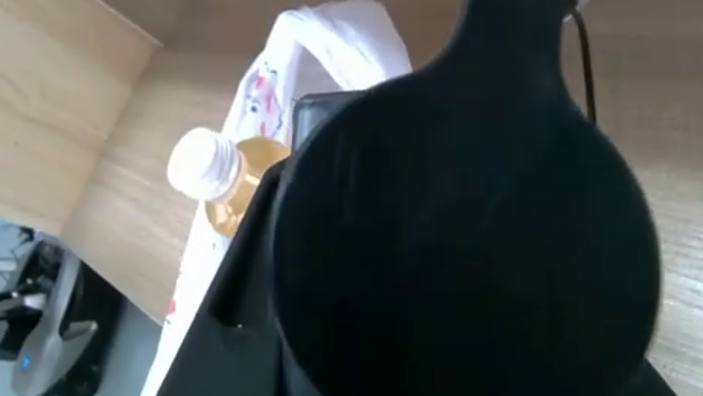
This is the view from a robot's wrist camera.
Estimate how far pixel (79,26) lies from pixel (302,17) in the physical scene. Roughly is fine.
17 inches or so.
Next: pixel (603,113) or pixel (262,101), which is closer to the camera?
Closer: pixel (603,113)
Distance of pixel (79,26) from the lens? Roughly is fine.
I'd estimate 26 inches.
